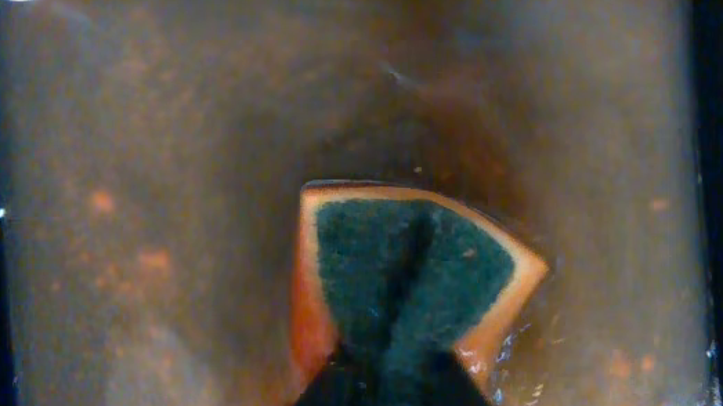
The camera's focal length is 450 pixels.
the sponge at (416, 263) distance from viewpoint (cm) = 8.4
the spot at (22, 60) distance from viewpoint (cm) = 11.8
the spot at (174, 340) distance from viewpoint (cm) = 11.5
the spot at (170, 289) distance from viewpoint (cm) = 11.5
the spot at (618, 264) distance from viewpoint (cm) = 10.2
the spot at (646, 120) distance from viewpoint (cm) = 10.2
